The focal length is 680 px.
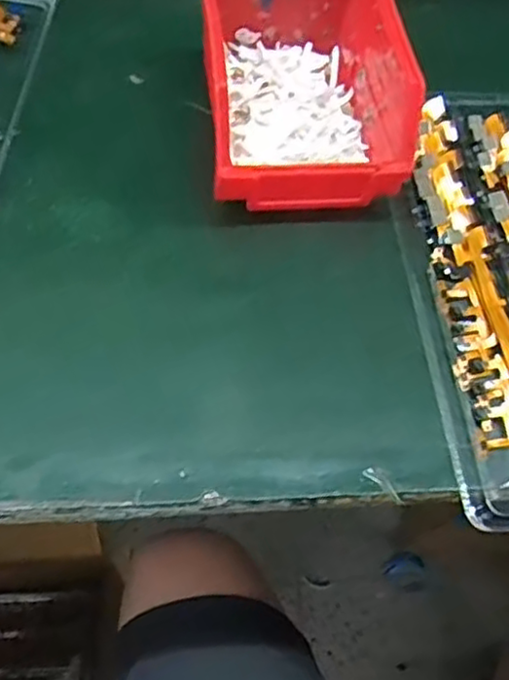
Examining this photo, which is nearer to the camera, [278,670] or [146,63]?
[146,63]

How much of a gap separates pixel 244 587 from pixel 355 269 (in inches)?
10.84

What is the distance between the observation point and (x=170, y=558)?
51.6 centimetres

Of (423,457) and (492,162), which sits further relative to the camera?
(492,162)

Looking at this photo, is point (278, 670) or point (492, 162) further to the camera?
point (278, 670)

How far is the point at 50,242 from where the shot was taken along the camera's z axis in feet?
1.193

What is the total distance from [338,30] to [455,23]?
0.638 ft

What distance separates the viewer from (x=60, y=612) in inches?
31.63

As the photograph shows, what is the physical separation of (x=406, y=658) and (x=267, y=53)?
2.832ft

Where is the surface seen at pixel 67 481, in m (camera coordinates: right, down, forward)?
(-0.083, 0.063, 0.295)

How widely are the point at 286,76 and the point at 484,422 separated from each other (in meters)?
0.250

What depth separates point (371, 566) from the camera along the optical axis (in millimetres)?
1000

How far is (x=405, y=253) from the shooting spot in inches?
15.10

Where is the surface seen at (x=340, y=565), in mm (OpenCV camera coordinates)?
(128, 336, 1001)

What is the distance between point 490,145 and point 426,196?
62 millimetres

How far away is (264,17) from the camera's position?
1.406 feet

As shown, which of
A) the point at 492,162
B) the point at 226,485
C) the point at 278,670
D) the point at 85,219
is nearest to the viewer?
the point at 226,485

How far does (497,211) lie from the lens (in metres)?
0.395

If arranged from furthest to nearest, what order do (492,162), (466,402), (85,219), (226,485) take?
1. (492,162)
2. (85,219)
3. (466,402)
4. (226,485)

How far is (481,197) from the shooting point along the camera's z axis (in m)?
0.407

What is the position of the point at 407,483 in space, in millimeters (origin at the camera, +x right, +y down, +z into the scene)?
(71, 67, 313)

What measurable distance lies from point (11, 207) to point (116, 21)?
0.162m

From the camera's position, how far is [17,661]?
2.566 feet
